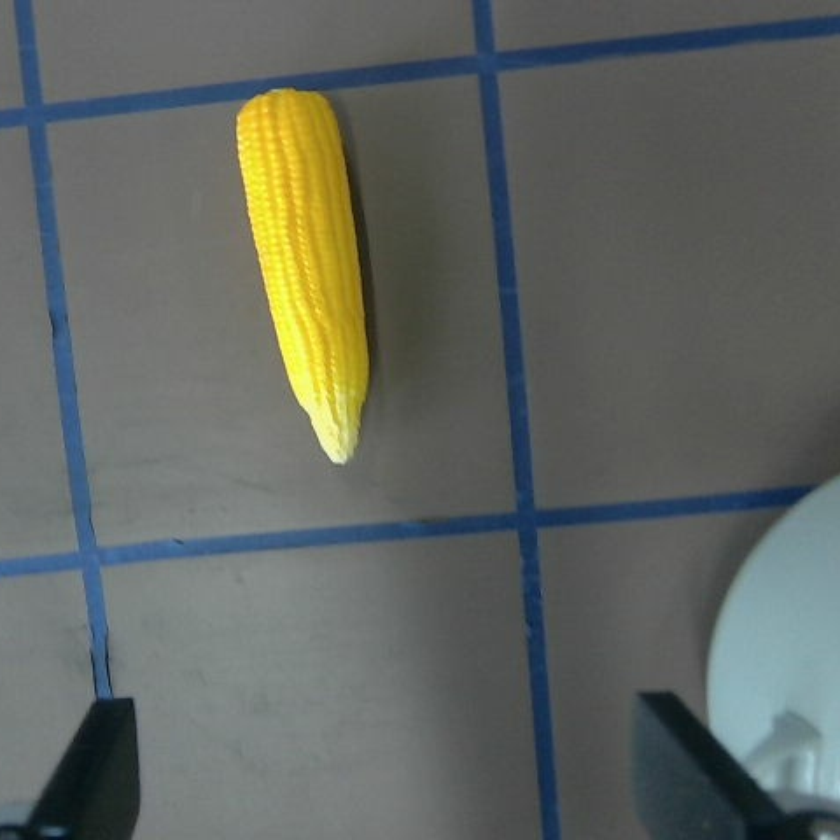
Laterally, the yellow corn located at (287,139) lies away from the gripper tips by 2.5 cm left.
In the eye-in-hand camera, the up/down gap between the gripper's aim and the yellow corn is 16.7 cm up.
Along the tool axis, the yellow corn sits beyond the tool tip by 23.8 cm.
